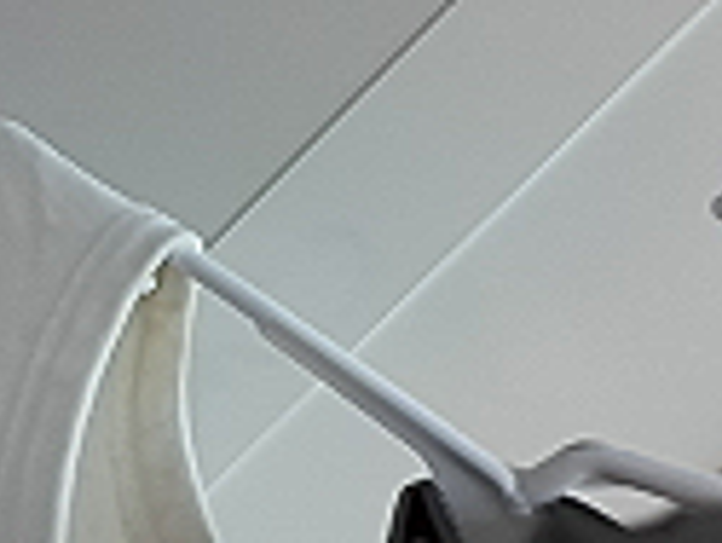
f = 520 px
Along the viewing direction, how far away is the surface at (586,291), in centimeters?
30.6 centimeters.
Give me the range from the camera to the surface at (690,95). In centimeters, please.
29.4 centimeters.
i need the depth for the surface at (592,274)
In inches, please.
12.0 inches.
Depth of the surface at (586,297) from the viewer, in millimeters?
306 millimeters.
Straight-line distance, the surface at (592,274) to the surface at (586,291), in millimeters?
11 millimeters.
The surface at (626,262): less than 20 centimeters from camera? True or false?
False.
